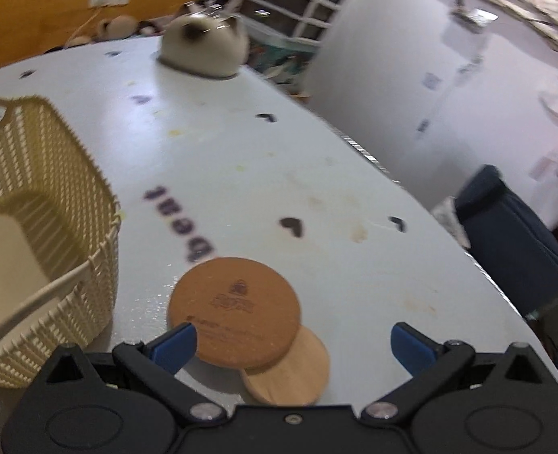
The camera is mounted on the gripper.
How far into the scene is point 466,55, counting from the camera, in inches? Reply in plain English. The camera is separated from point 466,55 by 29.7 inches.
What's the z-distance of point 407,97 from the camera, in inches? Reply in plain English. Point 407,97 is at a depth of 38.1 inches.
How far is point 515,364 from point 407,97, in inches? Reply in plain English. Straight-line distance, point 515,364 to point 407,97: 44.2 inches.
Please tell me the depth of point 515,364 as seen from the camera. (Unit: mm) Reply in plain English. The estimated depth of point 515,364 from the camera is 62 millimeters.
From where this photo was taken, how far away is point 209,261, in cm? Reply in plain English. Looking through the camera, point 209,261 is about 23.6 centimeters away.
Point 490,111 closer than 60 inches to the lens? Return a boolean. true
